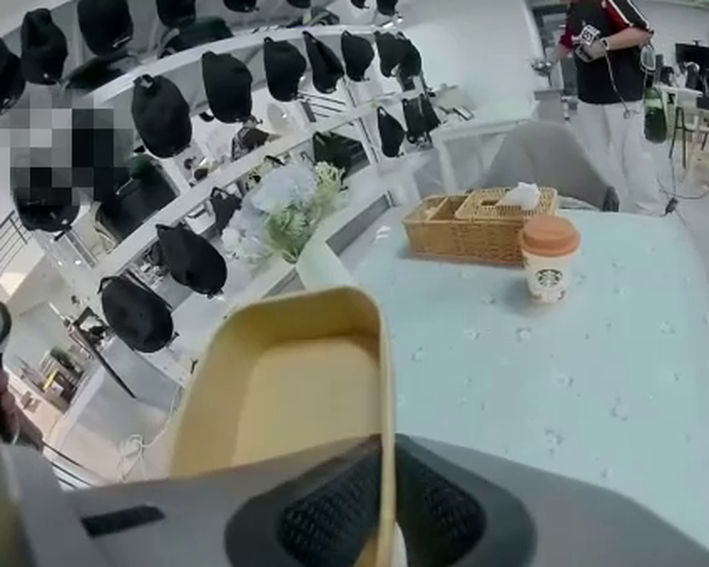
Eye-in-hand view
Estimate the extra distance from the camera to pixel <226, 213> compared with the container at <276, 402>. I need it in meters. Return JSON.
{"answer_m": 0.581}
Distance of the table at <602, 372> from camera < 0.1 meters? Return JSON.
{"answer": false}
Kindly provide the distance between the table at <602, 372> and the container at <276, 402>. I need it in meters. Return JSON.
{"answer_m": 0.364}
Work out how far pixel <216, 196> is from the camera's viewpoint. I need it in meters. Return JSON.
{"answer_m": 0.755}
please estimate depth for pixel <363, 338>
I need it in meters. Return JSON.
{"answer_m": 0.175}
